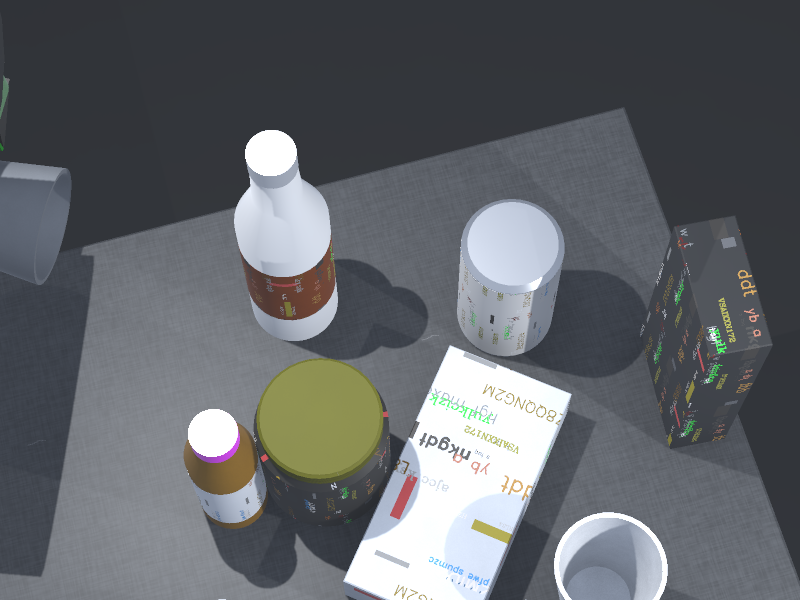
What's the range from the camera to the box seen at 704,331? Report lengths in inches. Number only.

42.2

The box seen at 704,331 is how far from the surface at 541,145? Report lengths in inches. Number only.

11.5

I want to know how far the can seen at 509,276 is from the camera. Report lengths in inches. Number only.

45.3

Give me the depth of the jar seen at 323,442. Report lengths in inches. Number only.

44.3

